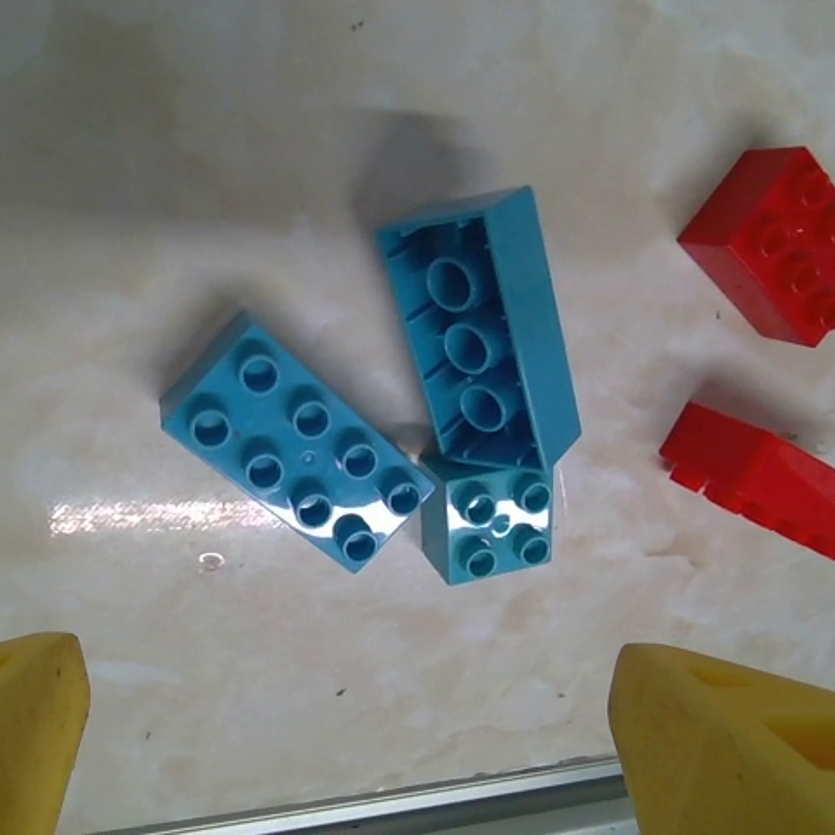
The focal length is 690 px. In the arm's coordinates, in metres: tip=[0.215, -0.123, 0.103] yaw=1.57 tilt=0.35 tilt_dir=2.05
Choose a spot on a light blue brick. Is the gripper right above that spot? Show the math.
Light blue brick: at (486, 517)
Spot straight below the gripper: (258, 488)
Error right in the picture ≈ 0.059 m
Error up in the picture ≈ -0.015 m
Picture right, in the arm's axes = (cos(yaw), sin(yaw)) = (cos(1.57), sin(1.57)) = (0.001, 1.000)
Picture up, in the arm's axes = (-sin(yaw), cos(yaw)) = (-1.000, 0.001)
Move = error right · picture right + error up · picture up = 0.059 · (0.001, 1.000) + (-0.015) · (-1.000, 0.001) = (0.015, 0.059) m
Target = tip + move = (0.215, -0.123) + (0.015, 0.059) = (0.230, -0.064) m
Distance to move = √(0.015² + 0.059²) = 0.061 m
Lined up (within 0.02 m)? 0.061 ≥ 0.02, so no
